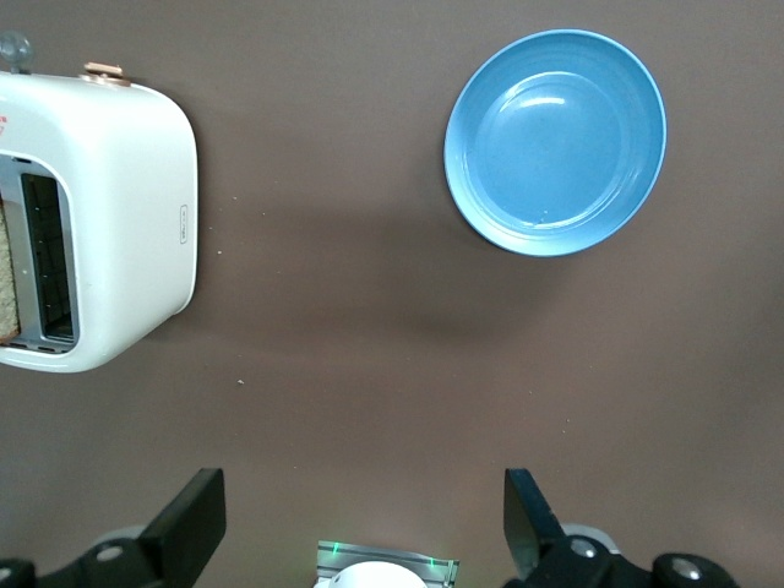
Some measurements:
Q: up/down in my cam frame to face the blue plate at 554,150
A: up
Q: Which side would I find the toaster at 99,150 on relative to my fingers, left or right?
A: left
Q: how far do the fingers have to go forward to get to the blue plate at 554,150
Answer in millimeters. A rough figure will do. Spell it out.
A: three hundred two millimetres
